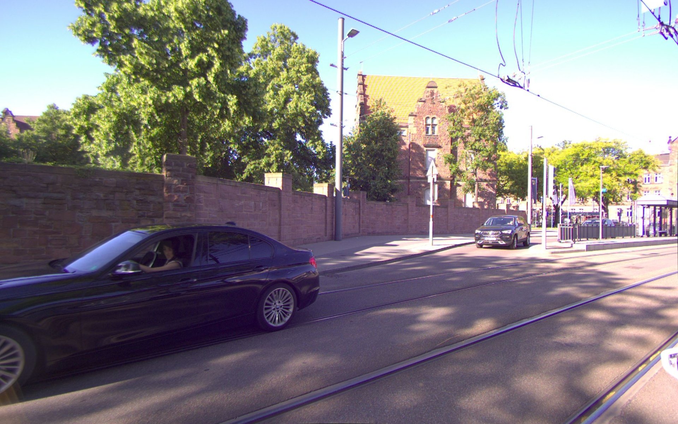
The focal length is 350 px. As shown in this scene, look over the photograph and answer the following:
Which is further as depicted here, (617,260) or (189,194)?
(617,260)

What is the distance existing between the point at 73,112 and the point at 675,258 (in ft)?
86.5

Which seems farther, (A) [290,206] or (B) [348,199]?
(B) [348,199]

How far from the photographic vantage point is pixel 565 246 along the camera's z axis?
16354 millimetres

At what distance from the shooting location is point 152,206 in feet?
28.4

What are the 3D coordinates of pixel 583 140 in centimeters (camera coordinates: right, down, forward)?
(3336, -986, 4800)

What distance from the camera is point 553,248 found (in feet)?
50.8

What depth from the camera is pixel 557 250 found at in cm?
1558

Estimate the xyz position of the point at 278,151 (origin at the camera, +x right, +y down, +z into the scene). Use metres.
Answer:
(-5.80, -5.55, 31.74)

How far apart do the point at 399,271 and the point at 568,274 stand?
4502mm

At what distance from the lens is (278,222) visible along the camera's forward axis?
507 inches

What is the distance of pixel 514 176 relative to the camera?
58779 millimetres

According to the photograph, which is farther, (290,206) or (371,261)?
(290,206)

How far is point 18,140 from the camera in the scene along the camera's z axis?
57711 mm

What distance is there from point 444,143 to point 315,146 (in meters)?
19.4

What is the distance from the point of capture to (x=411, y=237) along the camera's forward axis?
1959 cm

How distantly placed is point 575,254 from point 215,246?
14.5 metres

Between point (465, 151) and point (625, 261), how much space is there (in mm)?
28665

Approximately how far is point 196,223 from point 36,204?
3.26 metres

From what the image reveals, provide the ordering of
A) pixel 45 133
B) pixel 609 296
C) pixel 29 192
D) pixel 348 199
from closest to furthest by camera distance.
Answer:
pixel 609 296 < pixel 29 192 < pixel 348 199 < pixel 45 133

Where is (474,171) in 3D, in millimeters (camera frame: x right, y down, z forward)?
(17011, -5268, 44431)

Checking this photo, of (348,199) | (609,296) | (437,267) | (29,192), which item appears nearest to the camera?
(609,296)

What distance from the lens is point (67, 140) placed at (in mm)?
58092
